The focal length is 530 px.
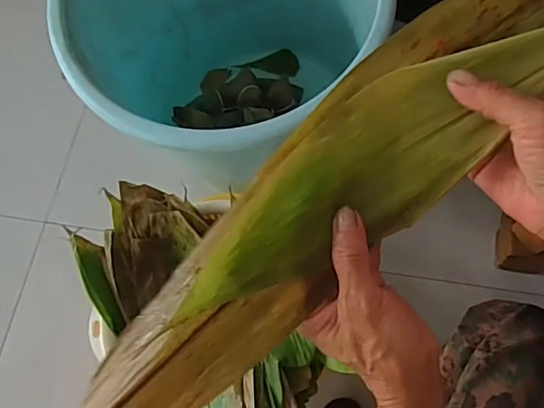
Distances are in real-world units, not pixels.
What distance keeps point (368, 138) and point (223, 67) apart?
0.61 metres

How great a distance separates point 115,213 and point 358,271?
44.6 centimetres

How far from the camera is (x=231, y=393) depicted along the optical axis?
0.57 metres

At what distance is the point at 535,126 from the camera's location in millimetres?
269

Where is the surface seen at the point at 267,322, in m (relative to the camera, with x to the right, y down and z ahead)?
(-0.001, 0.067, 0.298)

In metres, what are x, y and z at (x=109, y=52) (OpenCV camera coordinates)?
(-0.180, -0.171, 0.629)

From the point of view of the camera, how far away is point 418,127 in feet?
1.02

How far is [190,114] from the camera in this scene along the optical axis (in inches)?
30.76

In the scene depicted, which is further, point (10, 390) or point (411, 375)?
point (10, 390)

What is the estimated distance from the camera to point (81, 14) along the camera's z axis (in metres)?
0.58

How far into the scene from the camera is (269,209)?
300mm

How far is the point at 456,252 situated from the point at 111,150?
0.67 m

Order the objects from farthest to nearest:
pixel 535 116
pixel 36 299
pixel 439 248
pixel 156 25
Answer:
1. pixel 439 248
2. pixel 36 299
3. pixel 156 25
4. pixel 535 116

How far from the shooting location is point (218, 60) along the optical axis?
862 mm

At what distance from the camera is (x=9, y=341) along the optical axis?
796 millimetres

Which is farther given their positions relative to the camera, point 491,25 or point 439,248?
point 439,248

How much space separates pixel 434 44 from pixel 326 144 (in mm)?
89

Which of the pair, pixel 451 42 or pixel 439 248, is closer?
pixel 451 42

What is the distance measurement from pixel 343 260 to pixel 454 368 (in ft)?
0.72

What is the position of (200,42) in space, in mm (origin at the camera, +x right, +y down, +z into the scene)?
(-102, -239, 802)

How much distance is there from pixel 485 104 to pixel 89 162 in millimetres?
688

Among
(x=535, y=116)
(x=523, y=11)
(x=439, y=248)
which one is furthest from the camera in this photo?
(x=439, y=248)

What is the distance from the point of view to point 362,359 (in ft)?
0.94
